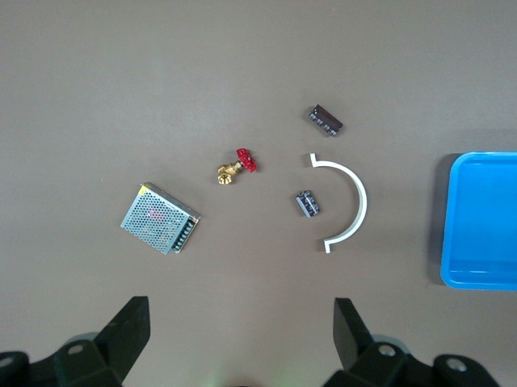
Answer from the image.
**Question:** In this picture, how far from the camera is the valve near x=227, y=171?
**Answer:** Around 595mm.

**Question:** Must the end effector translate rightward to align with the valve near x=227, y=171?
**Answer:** No.

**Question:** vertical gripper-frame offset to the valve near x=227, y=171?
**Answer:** 73mm up.

